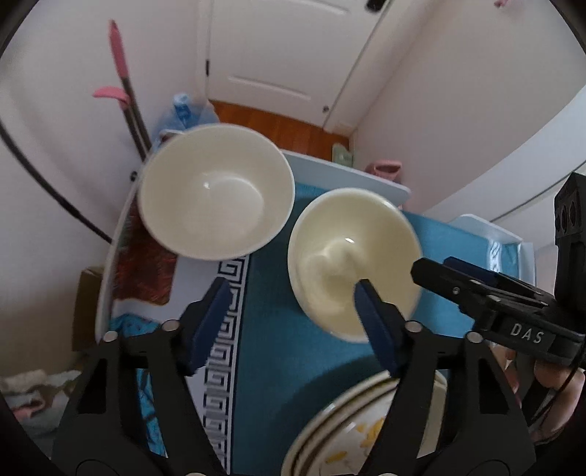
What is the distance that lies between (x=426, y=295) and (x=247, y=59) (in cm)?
110.4

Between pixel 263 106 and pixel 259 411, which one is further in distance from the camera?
pixel 263 106

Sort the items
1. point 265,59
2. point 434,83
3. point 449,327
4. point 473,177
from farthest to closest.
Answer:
point 265,59 → point 434,83 → point 473,177 → point 449,327

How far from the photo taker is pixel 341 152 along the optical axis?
1298 millimetres

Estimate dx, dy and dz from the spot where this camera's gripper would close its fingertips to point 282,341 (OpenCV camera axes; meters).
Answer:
(-0.008, 0.064, 0.066)

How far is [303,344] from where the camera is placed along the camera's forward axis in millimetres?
203

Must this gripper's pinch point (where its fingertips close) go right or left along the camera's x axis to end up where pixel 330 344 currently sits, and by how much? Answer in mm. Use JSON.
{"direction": "right", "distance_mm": 41}

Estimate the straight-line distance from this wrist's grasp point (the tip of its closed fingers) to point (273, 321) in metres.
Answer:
0.09

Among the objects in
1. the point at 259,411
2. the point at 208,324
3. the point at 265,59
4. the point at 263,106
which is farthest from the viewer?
the point at 263,106

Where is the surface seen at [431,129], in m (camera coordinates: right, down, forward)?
(0.465, -0.359, 0.580)

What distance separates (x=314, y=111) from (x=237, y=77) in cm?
44.0

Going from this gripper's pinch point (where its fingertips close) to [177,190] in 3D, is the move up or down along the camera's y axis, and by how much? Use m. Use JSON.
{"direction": "up", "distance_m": 0.078}

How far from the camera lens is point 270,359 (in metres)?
0.19

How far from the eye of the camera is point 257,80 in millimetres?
898

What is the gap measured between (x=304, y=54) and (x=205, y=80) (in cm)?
51.7

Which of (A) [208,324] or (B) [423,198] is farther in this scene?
(B) [423,198]

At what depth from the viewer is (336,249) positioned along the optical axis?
0.689 feet

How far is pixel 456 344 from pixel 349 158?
1.33 m

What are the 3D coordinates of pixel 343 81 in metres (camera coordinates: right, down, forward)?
(0.246, -0.736, 0.858)

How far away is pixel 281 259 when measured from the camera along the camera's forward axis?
0.727 ft

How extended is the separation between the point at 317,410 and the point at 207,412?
0.360 ft

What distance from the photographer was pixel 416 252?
17.5 centimetres

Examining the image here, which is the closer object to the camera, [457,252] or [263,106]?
[457,252]

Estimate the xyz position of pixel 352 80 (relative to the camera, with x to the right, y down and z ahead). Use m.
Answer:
(0.286, -0.738, 0.842)

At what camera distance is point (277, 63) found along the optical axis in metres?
0.80

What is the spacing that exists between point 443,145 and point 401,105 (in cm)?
36.7

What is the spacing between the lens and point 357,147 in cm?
116.4
